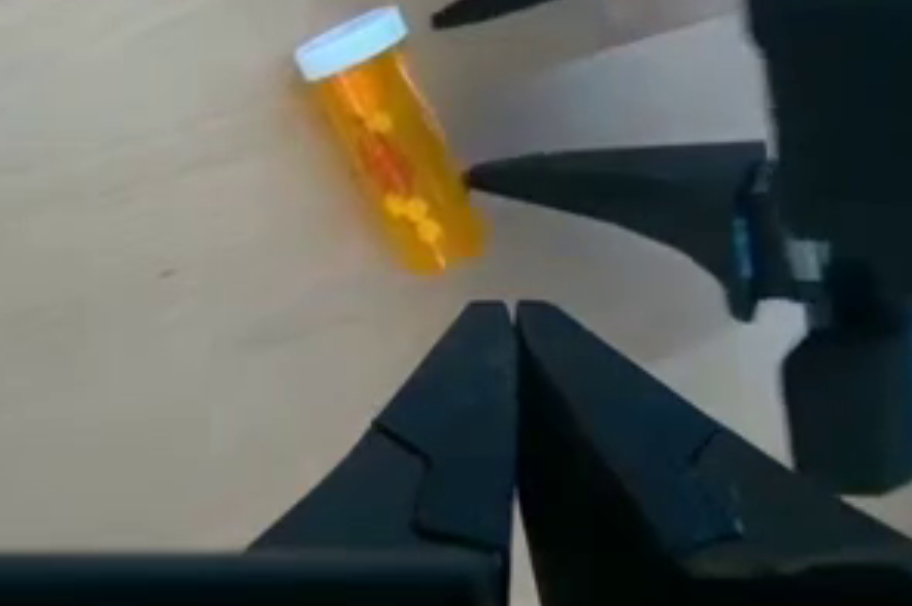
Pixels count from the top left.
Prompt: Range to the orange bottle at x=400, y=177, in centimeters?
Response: 24.7 cm

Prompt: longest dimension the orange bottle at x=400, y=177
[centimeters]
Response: 6.6 cm

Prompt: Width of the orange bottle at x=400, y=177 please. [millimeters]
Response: 25 mm

